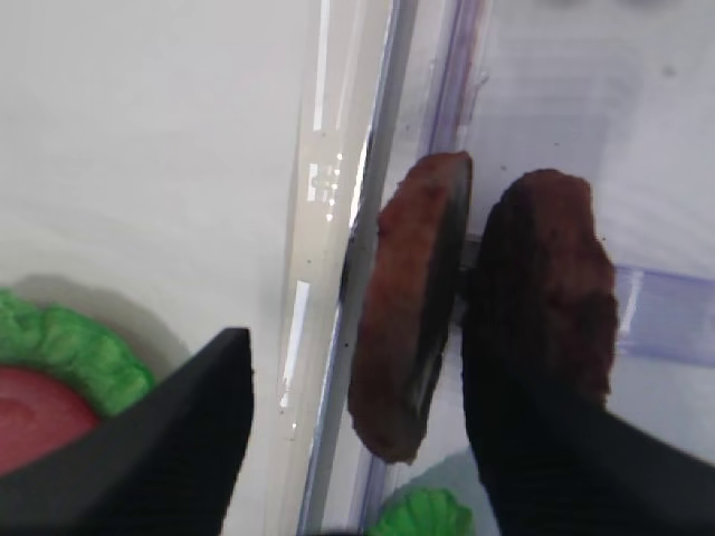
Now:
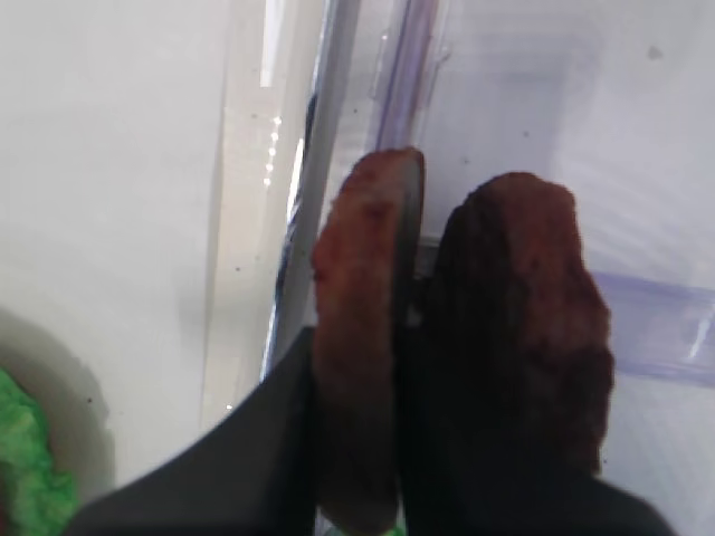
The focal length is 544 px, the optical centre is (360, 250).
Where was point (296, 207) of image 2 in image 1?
[359, 205]
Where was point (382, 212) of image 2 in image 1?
[436, 194]
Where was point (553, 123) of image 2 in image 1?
[580, 134]
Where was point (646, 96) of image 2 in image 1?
[662, 110]
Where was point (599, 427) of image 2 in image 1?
[607, 355]
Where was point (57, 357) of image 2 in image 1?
[161, 335]
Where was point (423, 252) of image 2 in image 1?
[468, 246]
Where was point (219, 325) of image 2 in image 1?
[293, 309]
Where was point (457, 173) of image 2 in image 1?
[495, 179]
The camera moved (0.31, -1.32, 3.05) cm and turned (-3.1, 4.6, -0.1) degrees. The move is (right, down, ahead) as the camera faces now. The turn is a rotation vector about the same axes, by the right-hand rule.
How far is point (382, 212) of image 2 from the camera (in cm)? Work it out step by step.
In image 1: (436, 194)
Lens distortion: small
Corrected for the turn = (436, 194) rotated by (3.1, -4.6, 0.1) degrees = (392, 165)
Disparity in y = 165 − 212 = -47 px
Pixels from centre = 165 − 250 = -85 px
Depth = (focal length × move down − pixels from centre × move ahead) / disparity = (544 × (-1.32) − (-85) × 3.05) / (-47) = (-718.08 − (-259.25)) / (-47) = -458.83 / (-47) = 9.8 cm
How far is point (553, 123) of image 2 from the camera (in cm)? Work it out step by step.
In image 1: (580, 134)
Lens distortion: small
Corrected for the turn = (580, 134) rotated by (3.1, -4.6, 0.1) degrees = (533, 107)
Disparity in x = 533 − 553 = -20 px
Pixels from centre = 533 − 360 = 173 px
Depth = (focal length × move right − pixels from centre × move ahead) / disparity = (544 × 0.31 − 173 × 3.05) / (-20) = (168.64 − 527.65) / (-20) = -359.01 / (-20) = 18.0 cm
